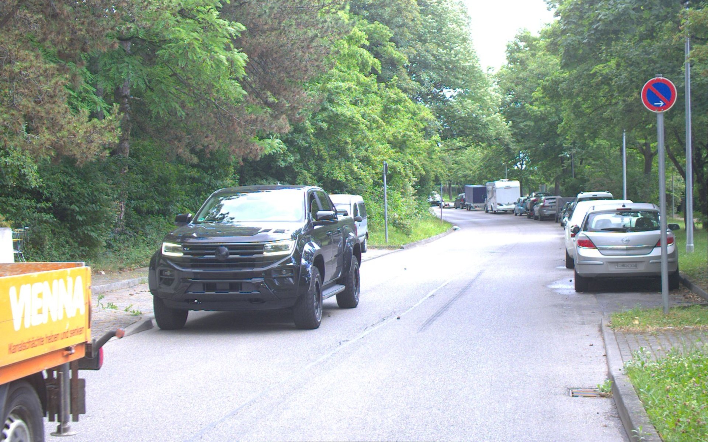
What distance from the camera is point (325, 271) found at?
50.0ft

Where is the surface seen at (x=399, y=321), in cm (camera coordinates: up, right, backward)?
(-137, 63, -1649)

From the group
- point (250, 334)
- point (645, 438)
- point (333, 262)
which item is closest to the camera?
point (645, 438)

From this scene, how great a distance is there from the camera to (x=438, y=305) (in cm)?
1893

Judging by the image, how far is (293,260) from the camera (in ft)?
50.3

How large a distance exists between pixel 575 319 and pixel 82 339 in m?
10.8

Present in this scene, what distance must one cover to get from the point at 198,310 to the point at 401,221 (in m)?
36.4

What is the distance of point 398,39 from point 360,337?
5755 cm

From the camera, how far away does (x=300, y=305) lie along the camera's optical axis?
15413 millimetres

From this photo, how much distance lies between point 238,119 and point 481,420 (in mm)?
25309

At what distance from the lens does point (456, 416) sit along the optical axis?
912cm

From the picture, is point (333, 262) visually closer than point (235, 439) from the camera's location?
No

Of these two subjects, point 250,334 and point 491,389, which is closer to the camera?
point 491,389

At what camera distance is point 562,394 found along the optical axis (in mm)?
10245

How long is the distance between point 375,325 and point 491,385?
17.8ft

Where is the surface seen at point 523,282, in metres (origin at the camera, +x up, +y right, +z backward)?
(-1.25, 3.27, -24.01)

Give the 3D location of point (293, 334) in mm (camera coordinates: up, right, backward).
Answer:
(-1399, -696, -15084)

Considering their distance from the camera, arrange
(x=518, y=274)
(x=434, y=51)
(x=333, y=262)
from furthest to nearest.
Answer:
(x=434, y=51) > (x=518, y=274) > (x=333, y=262)

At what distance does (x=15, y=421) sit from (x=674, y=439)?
3.77 m

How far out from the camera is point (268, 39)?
2943cm

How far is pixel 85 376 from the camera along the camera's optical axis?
23.8ft

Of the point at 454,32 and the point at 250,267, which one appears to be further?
the point at 454,32

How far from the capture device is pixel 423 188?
58.7m
